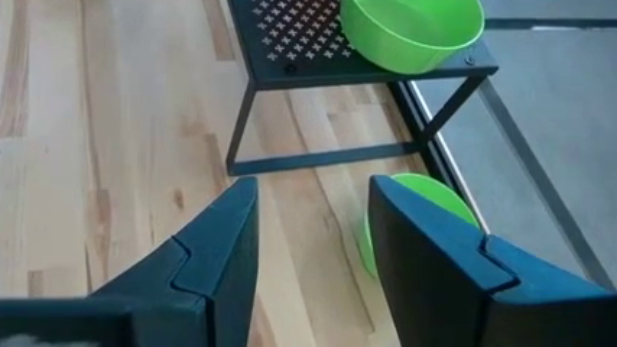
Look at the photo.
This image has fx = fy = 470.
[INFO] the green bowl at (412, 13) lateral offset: right: 10.9 centimeters
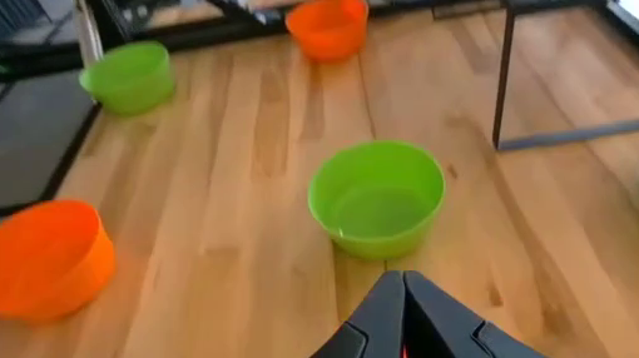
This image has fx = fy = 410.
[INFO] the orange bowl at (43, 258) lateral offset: left: 32.9 centimeters
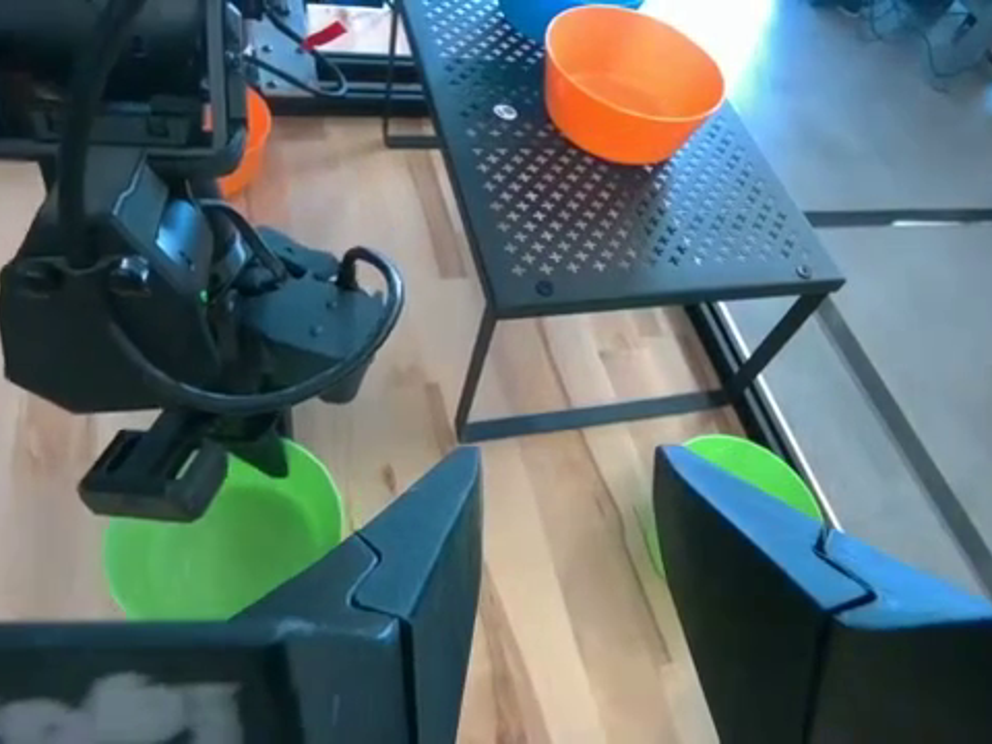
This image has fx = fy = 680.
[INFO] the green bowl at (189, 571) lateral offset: left: 19.8 centimeters
